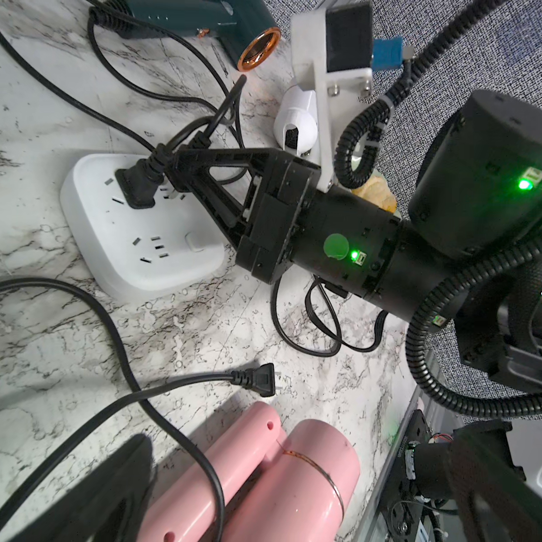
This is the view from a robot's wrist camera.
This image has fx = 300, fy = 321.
1. Suppose the white power strip stays put and the gripper edges left from the camera's view. Does the gap between them shrink? Return JSON.
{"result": "yes"}
2. Would it be correct to say the black plug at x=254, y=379 sits farther from the lens than the round button at x=335, y=247? Return JSON.
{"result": "yes"}
3. If the black plug had been mistakenly moved to exactly where the white power strip is, which way would it need to go back in the image, left or right? Return JSON.
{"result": "right"}
4. If the photo is revealed on screen with an upward wipe, which of the round button at x=335, y=247 or the black plug shows up first? Return JSON.
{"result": "the black plug"}
5. Suppose a leash fixed at the camera lets a toy go as far as the black plug at most. Could the toy get to the round button at x=335, y=247? Return JSON.
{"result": "yes"}
